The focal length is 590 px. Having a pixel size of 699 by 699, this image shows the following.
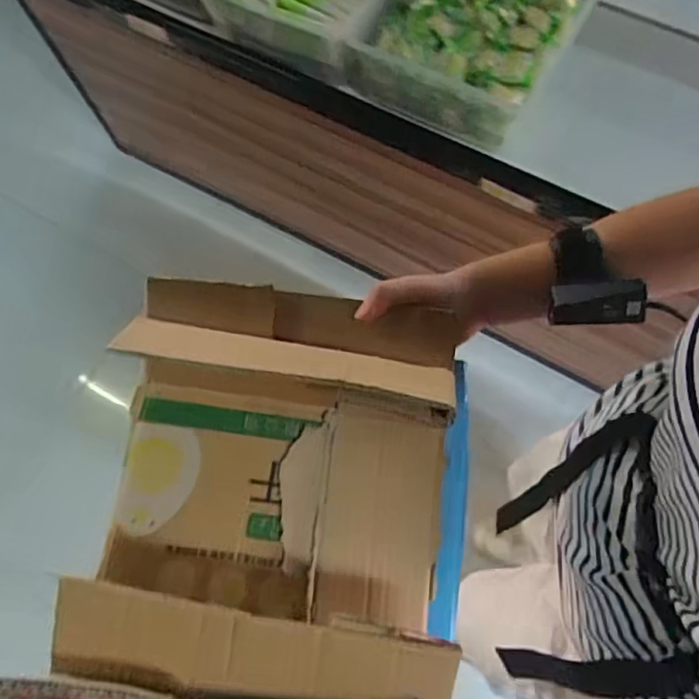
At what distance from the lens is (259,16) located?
36.07 inches

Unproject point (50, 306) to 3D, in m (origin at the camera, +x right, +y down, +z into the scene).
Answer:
(-1.148, -0.168, 2.286)

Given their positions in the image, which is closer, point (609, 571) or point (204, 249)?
point (609, 571)

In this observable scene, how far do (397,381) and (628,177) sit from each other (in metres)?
0.753

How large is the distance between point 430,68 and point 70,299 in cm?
182.0

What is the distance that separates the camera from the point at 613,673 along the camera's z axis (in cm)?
42.8

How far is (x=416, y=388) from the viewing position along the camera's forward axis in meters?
0.421

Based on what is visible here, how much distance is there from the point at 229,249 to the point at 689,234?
1.496 m

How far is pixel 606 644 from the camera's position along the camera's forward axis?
47.4 centimetres

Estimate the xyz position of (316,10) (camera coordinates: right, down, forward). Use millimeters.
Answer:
(-51, -528, 895)

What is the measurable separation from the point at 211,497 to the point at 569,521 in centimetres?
32.8

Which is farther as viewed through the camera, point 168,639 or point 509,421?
point 509,421

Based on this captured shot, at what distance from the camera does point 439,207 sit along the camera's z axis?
3.637ft

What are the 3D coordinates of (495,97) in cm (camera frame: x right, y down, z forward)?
(20.7, -35.8, 81.1)

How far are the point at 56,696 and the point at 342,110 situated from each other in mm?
916

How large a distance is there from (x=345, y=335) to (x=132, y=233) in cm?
161.4

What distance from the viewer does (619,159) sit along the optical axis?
36.24 inches

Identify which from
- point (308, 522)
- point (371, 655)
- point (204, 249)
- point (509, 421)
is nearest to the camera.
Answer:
point (371, 655)

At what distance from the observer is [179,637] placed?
0.338 metres

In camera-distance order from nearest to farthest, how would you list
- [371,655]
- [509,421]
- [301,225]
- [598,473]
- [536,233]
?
[371,655]
[598,473]
[536,233]
[509,421]
[301,225]

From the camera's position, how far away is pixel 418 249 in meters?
1.331

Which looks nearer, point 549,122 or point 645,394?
point 645,394

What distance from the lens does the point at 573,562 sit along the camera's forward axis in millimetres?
488
